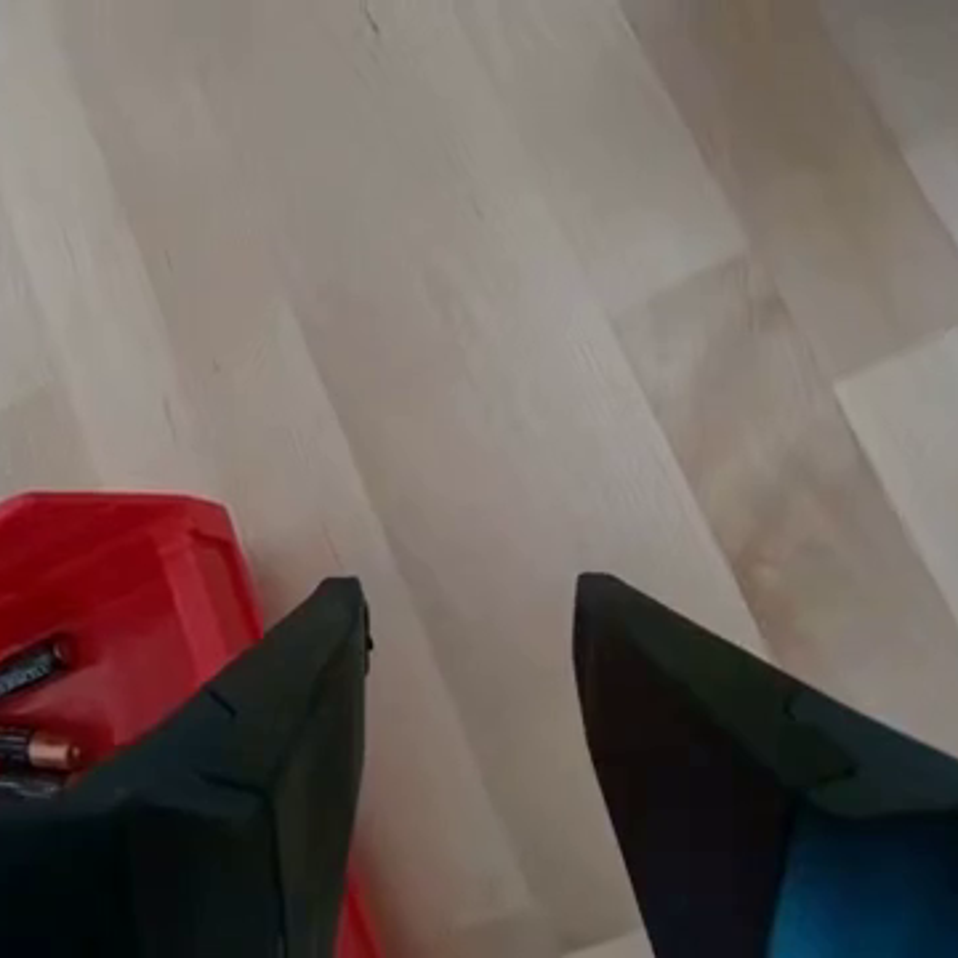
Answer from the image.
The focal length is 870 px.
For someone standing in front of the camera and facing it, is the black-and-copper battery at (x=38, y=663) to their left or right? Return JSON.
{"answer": "right"}
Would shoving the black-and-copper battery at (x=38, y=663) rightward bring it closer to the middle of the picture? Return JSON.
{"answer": "yes"}
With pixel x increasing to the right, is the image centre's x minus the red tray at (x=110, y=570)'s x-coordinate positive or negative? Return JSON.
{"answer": "positive"}
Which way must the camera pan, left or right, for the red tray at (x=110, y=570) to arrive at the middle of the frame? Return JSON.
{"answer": "left"}
